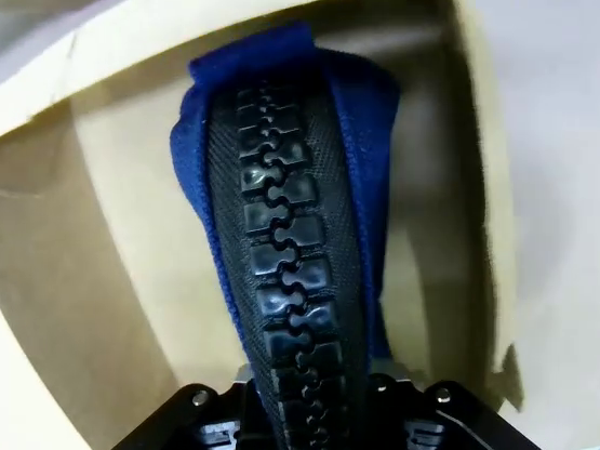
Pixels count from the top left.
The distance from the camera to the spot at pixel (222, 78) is 3 in.
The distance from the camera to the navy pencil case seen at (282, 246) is 3 in.
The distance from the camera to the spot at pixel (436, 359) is 7 in.
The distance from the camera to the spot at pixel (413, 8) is 5 in.
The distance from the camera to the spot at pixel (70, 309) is 6 in.
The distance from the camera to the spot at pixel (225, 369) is 9 in.
